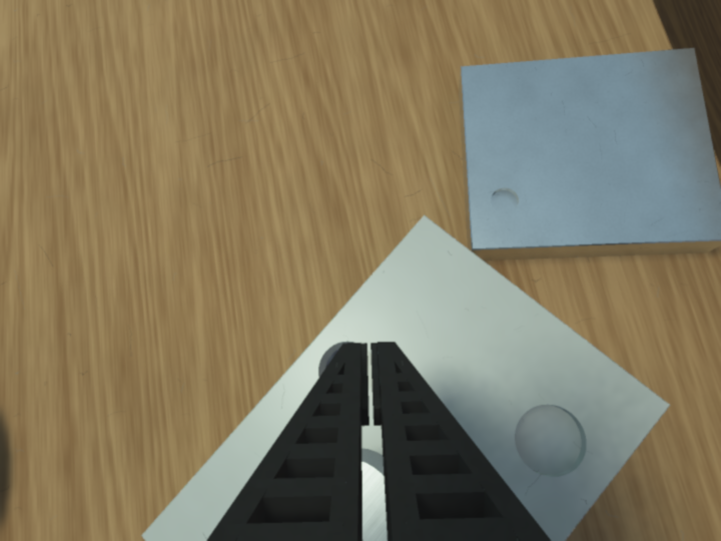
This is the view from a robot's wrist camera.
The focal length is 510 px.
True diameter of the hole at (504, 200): 1.3 centimetres
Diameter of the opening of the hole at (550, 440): 2.6 centimetres
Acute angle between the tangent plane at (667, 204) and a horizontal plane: 0 deg
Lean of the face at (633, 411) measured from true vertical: 90 deg
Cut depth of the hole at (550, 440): 0.7 centimetres
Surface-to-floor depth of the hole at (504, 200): 0.3 centimetres
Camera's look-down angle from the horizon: 74 deg
